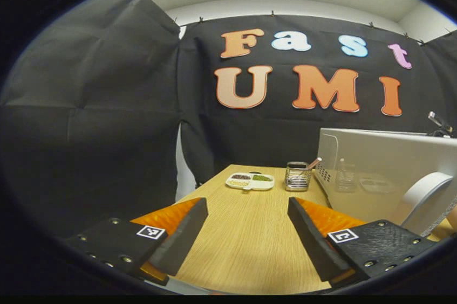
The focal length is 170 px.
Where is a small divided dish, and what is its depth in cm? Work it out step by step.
Position in the image: (250, 181)
Opposite edges: (225, 181), (274, 181)
Span in pixels = 274 - 225 = 49 px
True span ≈ 17.2 cm
Depth = focal length * true span / span in pixels = 170 * 17.2 / 49 = 59.7 cm
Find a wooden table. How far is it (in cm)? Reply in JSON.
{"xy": [247, 249], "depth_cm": 23.0}
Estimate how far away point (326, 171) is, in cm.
50.2
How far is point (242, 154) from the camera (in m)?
0.976
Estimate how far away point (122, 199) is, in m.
0.591
